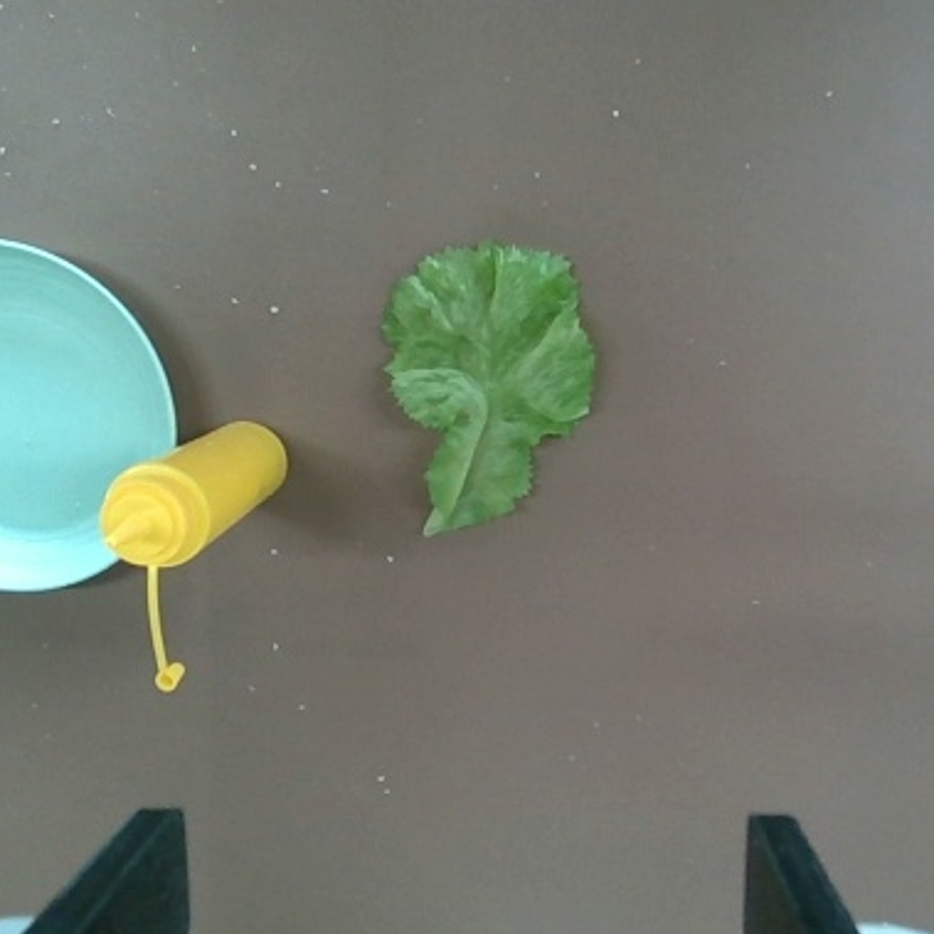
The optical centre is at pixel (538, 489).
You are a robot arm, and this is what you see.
how far away is the yellow squeeze bottle from the gripper's fingertips in x, y and z? use inches and camera axes x right, y down, z forward, measuring from the fingertips.
(-5.8, -2.0, 9.5)
x, y, z in inches of the lettuce leaf relative to the camera (x right, y down, z forward)?
(-1.0, -2.7, 20.9)
